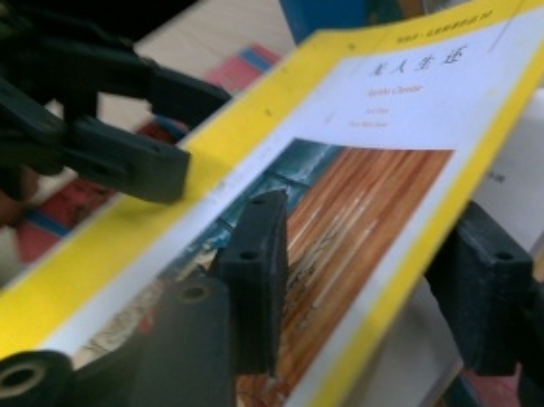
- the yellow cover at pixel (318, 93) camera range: 7 inches
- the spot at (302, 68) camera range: 8 inches
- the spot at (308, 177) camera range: 5 inches
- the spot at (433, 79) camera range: 5 inches
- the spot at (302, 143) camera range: 6 inches
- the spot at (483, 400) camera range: 4 inches
